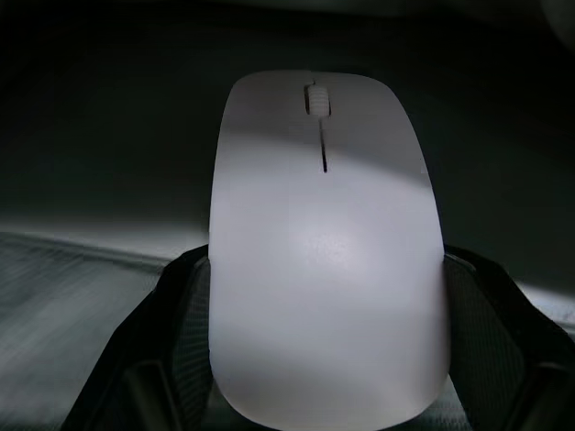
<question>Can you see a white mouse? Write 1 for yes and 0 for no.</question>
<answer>1</answer>
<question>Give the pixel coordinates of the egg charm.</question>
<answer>can't see any egg charm</answer>
